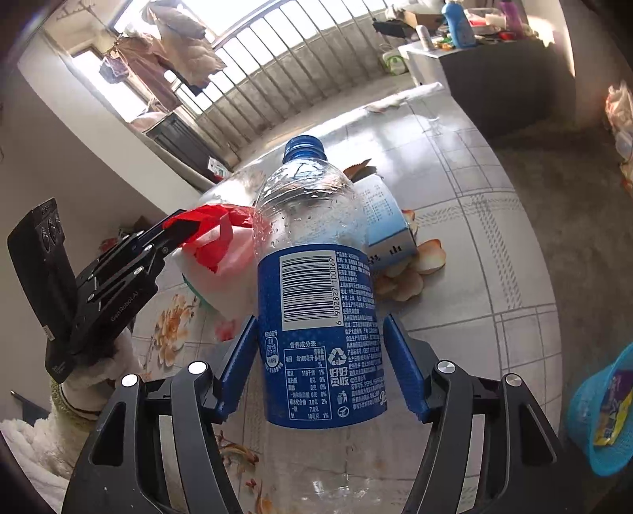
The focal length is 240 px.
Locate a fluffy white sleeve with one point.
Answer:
(79, 395)

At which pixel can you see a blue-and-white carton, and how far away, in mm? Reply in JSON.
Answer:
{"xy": [386, 222], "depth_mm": 151}

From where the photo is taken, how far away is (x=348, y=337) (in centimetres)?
9.0

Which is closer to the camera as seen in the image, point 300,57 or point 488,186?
point 488,186

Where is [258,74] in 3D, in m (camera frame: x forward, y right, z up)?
(1.635, -0.570, 1.663)

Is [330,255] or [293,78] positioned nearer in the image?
[330,255]

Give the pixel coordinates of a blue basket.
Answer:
(601, 415)

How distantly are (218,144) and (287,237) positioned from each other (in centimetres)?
258.0

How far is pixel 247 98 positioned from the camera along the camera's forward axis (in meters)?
1.834

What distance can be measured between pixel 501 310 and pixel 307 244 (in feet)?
0.404

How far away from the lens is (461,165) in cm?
18.4

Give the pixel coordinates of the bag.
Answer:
(222, 253)

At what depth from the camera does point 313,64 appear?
157.6 cm

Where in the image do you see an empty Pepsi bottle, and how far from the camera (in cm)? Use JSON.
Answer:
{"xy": [317, 245], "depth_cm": 10.2}

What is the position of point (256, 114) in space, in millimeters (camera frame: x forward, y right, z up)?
(1986, -641, 1424)

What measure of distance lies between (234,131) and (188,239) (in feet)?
8.232

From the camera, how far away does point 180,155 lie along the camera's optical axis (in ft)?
4.338

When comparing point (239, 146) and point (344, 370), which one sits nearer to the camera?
point (344, 370)

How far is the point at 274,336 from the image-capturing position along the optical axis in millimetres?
94

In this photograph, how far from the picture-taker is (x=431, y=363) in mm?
77

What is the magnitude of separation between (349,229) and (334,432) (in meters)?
0.130

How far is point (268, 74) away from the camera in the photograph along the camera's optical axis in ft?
5.412
